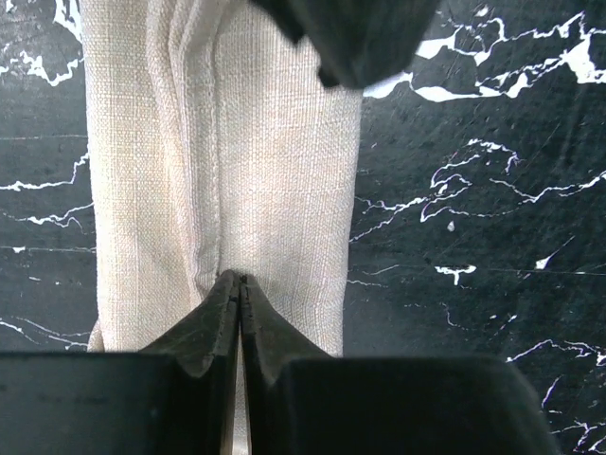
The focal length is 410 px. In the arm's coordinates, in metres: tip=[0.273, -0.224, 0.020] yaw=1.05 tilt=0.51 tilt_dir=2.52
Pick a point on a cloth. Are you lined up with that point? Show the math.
Cloth: pixel (223, 136)
Going straight down, the gripper lands at: (238, 271)
Gap right in the image: about -0.004 m
Gap up in the image: about 0.052 m
Image right, in the arm's axes = (cos(yaw), sin(yaw)) = (cos(1.05), sin(1.05)) = (0.498, 0.867)
Image up, in the arm's axes = (-sin(yaw), cos(yaw)) = (-0.867, 0.498)
Move = gap right * image right + gap up * image up = -0.004 * (0.498, 0.867) + 0.052 * (-0.867, 0.498) = (-0.047, 0.022) m
Target = tip + move = (0.273, -0.224) + (-0.047, 0.022) = (0.226, -0.202) m
Distance to move = sqrt((-0.047)^2 + 0.022^2) = 0.052 m
Lined up (within 0.02 m)? 0.052 >= 0.02, so no
